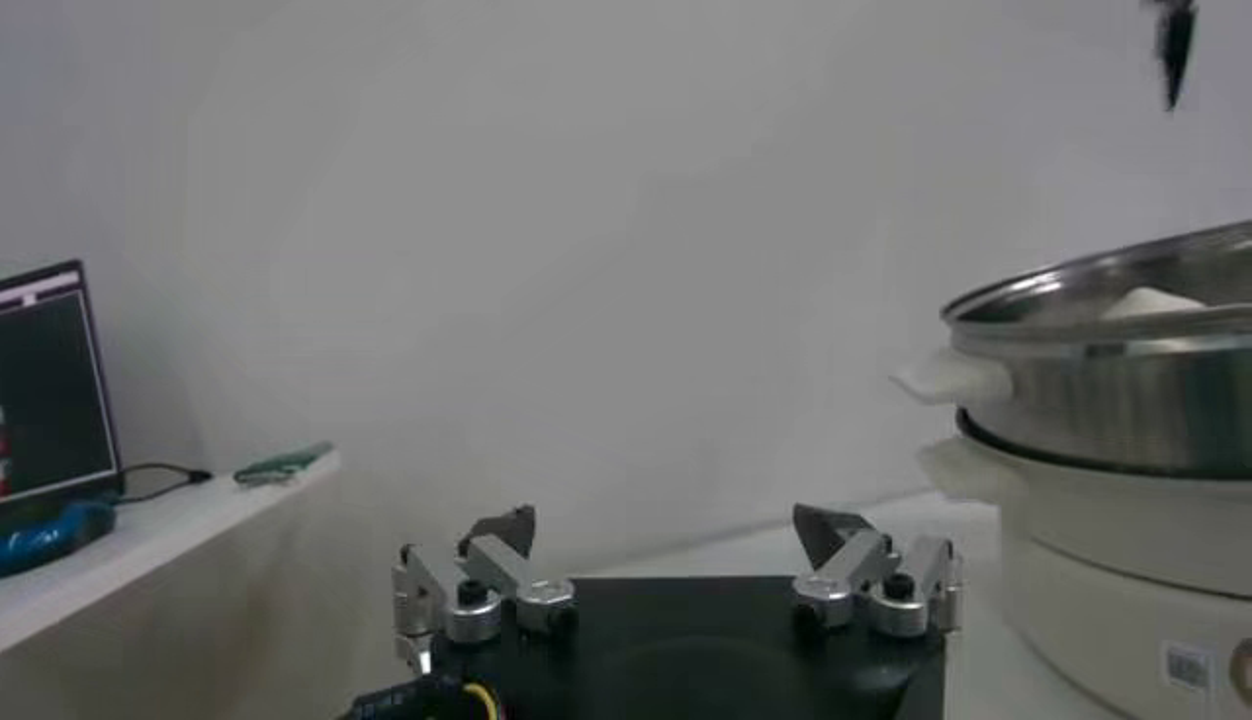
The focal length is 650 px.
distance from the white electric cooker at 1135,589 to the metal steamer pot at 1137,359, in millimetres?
119 millimeters
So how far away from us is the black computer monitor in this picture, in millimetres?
650 millimeters
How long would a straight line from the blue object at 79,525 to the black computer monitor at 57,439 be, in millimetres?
299 millimeters
